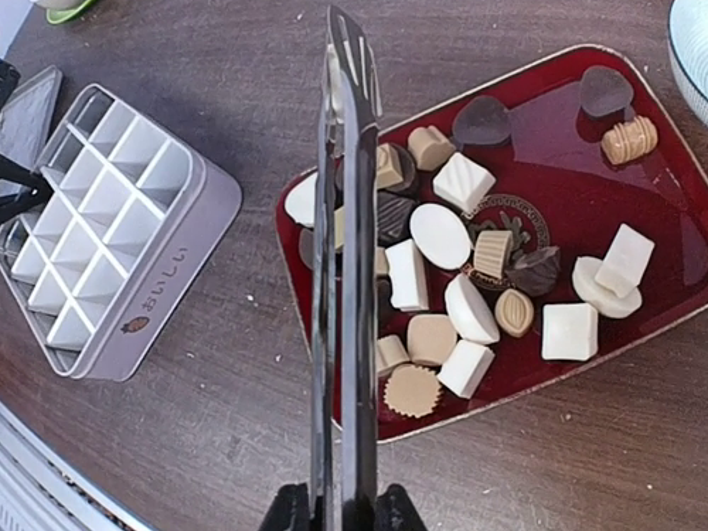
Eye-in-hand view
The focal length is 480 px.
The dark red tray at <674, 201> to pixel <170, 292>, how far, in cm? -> Just about 32.2cm.
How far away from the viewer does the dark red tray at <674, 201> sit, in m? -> Depth: 0.226m.
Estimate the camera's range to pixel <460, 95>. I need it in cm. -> Maybe 26.5cm.
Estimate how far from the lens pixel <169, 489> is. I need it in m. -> Close to 0.297m.
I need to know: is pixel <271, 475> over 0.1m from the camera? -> yes
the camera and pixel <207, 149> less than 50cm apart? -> yes
